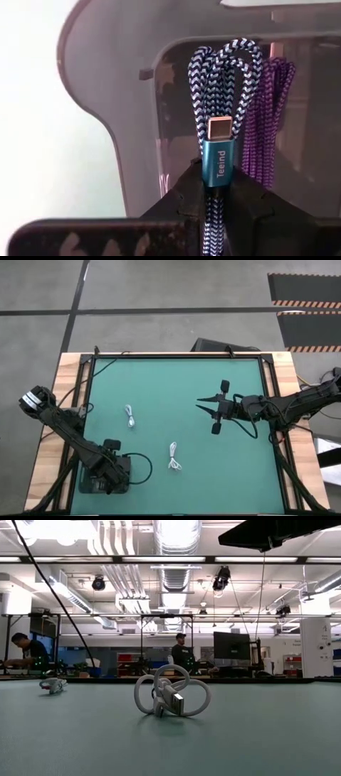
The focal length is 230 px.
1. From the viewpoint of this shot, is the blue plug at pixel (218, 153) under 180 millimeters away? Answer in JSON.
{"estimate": true}
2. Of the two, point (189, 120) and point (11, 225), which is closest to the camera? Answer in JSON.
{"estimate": "point (189, 120)"}
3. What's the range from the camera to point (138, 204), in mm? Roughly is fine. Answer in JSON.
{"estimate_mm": 156}
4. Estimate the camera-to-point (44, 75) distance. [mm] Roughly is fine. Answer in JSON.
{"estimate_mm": 135}
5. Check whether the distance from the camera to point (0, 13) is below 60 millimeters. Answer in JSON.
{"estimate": false}
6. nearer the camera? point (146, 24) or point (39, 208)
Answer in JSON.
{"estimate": "point (146, 24)"}
